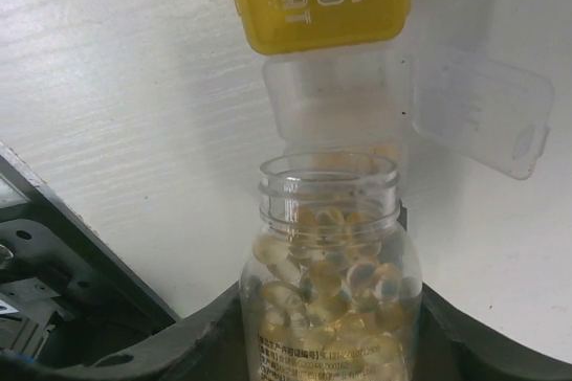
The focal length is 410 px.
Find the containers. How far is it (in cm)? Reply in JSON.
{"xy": [320, 9], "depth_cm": 9.7}
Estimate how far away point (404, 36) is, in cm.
12.5
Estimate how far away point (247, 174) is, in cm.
16.5
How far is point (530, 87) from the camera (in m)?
0.137
